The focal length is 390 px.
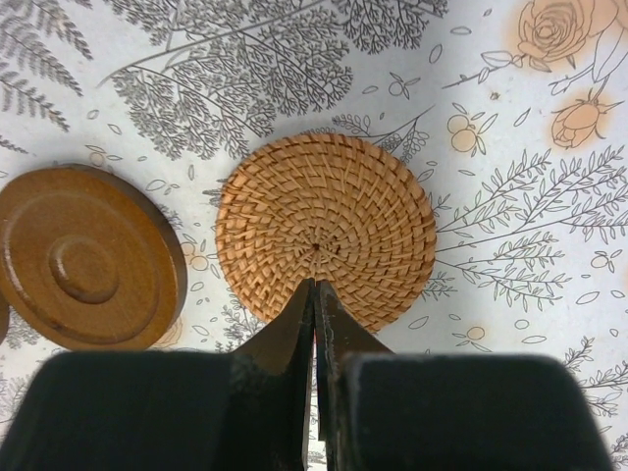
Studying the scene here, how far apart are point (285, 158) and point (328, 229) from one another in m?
0.038

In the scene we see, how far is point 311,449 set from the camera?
8.0 cm

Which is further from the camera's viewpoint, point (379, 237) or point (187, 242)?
point (187, 242)

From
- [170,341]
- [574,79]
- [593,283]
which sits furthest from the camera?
[170,341]

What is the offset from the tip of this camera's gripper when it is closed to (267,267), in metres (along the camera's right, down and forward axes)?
(-0.024, -0.005, 0.044)

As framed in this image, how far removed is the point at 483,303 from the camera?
19.0 centimetres

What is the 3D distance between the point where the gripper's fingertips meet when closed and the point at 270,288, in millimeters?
53

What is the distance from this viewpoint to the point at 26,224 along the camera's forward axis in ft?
0.648

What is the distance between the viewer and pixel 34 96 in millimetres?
183

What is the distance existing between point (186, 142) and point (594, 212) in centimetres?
18.8

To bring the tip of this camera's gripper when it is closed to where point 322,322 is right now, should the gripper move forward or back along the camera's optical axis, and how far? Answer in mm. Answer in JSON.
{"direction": "back", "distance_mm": 50}

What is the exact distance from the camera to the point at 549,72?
0.152 meters

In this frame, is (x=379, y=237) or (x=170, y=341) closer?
(x=379, y=237)

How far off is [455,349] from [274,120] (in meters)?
0.147

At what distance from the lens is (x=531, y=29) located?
0.148 metres

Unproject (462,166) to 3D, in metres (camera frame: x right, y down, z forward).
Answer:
(0.064, -0.032, 0.169)

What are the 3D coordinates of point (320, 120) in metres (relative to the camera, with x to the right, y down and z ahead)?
(0.001, -0.053, 0.170)

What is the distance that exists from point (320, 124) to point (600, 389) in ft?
0.646

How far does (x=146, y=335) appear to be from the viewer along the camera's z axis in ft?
0.691

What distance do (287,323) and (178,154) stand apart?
0.122m

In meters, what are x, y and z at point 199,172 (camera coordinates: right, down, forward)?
(-0.057, -0.033, 0.186)

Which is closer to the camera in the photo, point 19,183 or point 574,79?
point 574,79

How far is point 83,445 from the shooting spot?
29 mm

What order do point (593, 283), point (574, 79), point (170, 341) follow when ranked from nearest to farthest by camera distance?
1. point (574, 79)
2. point (593, 283)
3. point (170, 341)

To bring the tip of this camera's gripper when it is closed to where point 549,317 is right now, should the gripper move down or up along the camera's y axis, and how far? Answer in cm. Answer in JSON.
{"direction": "down", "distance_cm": 2.0}

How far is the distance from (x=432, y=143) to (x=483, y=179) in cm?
2.8

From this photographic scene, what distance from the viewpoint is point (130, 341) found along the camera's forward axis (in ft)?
0.702
